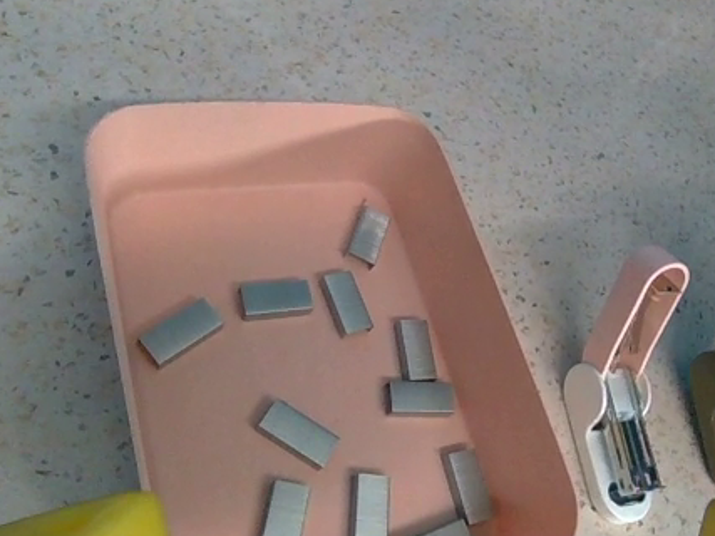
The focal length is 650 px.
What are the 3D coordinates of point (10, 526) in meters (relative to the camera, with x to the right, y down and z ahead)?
(-0.042, 0.031, 0.082)

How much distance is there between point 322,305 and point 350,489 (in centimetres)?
7.1

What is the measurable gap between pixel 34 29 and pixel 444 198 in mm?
179

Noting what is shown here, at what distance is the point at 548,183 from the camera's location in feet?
1.110

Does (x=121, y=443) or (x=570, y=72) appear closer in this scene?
(x=121, y=443)

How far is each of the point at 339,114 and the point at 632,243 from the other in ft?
0.592

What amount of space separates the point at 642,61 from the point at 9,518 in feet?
1.400

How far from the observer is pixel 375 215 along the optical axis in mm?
283

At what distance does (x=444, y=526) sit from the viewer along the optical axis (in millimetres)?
229

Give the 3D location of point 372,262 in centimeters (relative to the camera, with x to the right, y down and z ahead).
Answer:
(0.7, -0.2, 27.1)

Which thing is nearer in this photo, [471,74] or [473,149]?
[473,149]

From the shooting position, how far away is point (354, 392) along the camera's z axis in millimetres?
246

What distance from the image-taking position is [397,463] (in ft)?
0.783

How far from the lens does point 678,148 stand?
39.3 cm

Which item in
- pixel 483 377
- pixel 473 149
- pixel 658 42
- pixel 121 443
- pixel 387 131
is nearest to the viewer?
pixel 121 443

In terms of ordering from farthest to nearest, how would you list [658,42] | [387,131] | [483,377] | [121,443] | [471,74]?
1. [658,42]
2. [471,74]
3. [387,131]
4. [483,377]
5. [121,443]

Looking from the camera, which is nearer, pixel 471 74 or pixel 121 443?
pixel 121 443

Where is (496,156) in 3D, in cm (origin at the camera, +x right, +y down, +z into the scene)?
(7.2, -5.7, 33.4)

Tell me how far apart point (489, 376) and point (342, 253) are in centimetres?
7.9

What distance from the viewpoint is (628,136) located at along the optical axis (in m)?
0.381

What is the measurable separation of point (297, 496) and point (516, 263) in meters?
0.152

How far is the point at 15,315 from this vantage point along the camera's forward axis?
0.736 ft

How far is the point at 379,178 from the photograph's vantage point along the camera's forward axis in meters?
0.290
